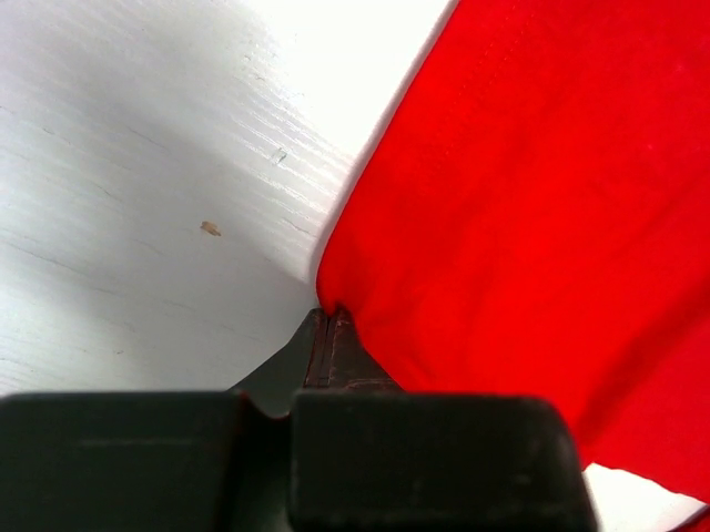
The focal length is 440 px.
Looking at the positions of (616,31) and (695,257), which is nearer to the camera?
(616,31)

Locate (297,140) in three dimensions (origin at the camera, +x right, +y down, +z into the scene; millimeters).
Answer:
(-13, -36, 119)

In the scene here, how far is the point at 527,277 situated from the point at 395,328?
53mm

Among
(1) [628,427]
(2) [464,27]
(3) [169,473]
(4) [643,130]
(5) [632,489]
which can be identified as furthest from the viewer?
(5) [632,489]

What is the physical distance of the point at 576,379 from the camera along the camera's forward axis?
198 millimetres

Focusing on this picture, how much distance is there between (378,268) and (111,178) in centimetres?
8.3

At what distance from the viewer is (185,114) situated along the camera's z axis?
0.362 ft

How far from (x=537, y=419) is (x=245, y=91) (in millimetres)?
104

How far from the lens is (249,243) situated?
0.132 meters

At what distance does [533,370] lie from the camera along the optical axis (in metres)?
0.190

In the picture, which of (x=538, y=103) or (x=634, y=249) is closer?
(x=538, y=103)

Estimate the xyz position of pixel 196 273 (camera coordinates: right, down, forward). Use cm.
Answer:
(-4.6, 0.1, 13.4)

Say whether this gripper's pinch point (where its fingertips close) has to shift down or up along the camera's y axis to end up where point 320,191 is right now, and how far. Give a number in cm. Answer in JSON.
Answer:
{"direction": "up", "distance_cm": 4.0}

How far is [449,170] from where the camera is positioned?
0.133 meters

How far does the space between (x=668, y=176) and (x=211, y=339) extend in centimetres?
16.7

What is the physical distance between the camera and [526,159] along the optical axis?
0.137m

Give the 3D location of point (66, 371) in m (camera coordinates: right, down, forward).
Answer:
(-0.093, 0.034, 0.143)

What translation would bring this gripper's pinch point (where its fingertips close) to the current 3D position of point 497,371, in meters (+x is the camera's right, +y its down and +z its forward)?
(0.070, 0.027, 0.036)

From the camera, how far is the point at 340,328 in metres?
0.120

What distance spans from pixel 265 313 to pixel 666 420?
8.44 inches

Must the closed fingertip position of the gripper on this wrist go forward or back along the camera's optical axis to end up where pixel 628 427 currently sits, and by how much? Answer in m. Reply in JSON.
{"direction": "forward", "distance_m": 0.070}

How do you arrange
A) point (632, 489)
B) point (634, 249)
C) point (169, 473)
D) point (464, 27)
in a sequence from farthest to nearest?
point (632, 489) → point (634, 249) → point (464, 27) → point (169, 473)

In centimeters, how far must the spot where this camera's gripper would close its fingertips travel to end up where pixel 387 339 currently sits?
2.6

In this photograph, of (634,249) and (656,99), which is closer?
(656,99)

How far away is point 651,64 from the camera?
126mm

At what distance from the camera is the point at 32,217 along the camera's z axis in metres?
0.116

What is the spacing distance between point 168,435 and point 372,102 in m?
0.105
